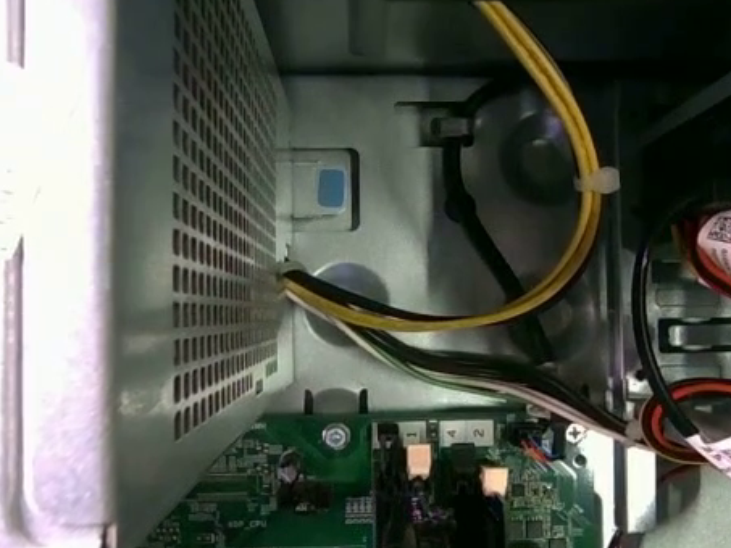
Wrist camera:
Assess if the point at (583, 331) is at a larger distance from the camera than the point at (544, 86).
yes
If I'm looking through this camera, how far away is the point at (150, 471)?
Around 6.2 centimetres.
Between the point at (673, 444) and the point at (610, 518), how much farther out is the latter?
Looks like 2.8 centimetres.
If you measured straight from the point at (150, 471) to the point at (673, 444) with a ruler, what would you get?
About 15.6 centimetres.
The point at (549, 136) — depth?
The camera is 21.0 centimetres from the point at (549, 136).
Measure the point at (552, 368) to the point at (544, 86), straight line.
Approximately 9.9 centimetres.
